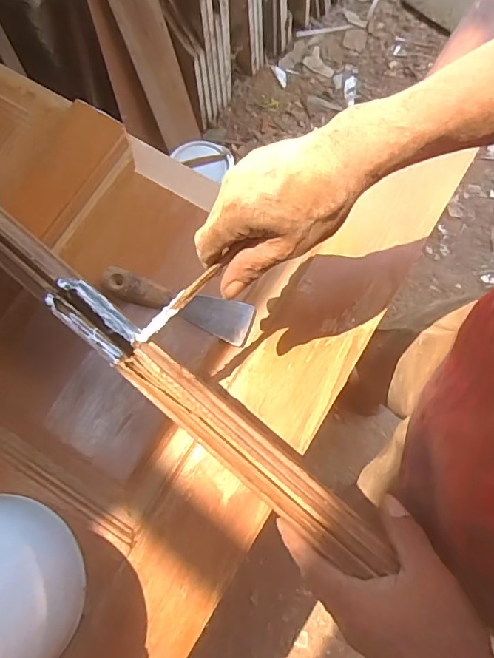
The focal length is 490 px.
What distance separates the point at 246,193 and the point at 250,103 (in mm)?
1353

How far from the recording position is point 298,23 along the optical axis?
63.78 inches

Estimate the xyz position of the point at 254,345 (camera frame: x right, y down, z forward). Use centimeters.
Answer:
(0.8, 1.8, 52.8)

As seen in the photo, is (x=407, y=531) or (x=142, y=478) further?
(x=142, y=478)

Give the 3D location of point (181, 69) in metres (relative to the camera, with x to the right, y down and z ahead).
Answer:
(-0.164, -0.648, 1.216)

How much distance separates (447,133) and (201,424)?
0.27 meters

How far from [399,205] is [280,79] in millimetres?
1218

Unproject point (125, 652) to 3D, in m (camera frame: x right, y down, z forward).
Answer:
(-0.115, 0.305, 0.458)

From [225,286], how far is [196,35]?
1.06m

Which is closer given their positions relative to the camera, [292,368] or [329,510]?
[329,510]

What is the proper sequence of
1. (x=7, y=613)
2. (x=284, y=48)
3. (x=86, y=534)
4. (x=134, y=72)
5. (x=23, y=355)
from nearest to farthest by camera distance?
1. (x=7, y=613)
2. (x=86, y=534)
3. (x=23, y=355)
4. (x=134, y=72)
5. (x=284, y=48)

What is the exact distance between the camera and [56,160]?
1.877 feet

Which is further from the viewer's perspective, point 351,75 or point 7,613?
point 351,75

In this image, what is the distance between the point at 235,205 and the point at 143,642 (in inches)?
16.16

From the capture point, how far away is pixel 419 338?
633mm

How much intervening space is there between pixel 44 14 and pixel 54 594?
1.12 metres

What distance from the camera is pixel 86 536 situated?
1.570 feet

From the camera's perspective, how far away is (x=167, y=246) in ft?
1.86

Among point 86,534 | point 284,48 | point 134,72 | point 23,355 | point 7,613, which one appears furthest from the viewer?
point 284,48

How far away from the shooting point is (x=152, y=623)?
461mm

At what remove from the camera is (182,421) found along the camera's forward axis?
0.38 m

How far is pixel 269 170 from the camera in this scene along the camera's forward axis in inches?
13.11

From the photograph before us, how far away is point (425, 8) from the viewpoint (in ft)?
5.26
